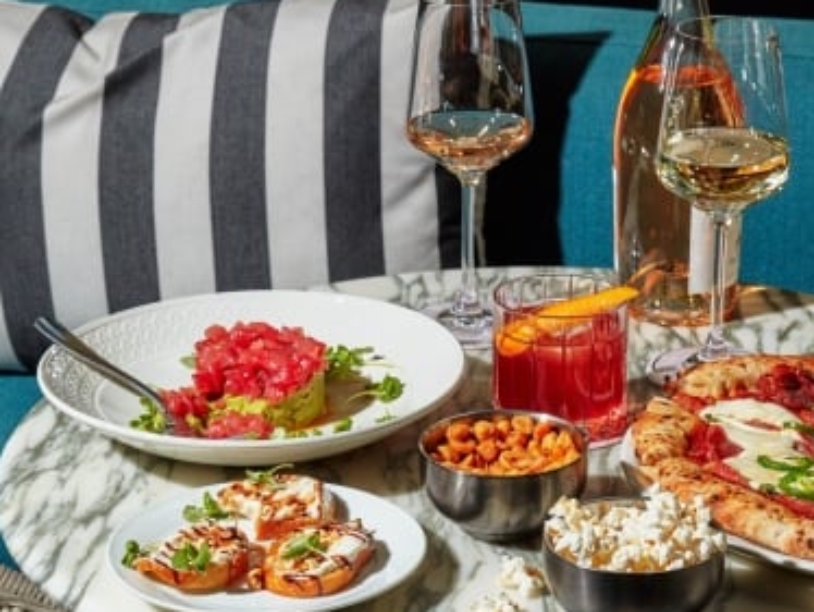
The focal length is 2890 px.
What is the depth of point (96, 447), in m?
1.937
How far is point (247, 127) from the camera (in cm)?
258.8
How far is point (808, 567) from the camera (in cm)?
173.9
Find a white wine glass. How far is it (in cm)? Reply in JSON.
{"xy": [719, 142], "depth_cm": 198.4}
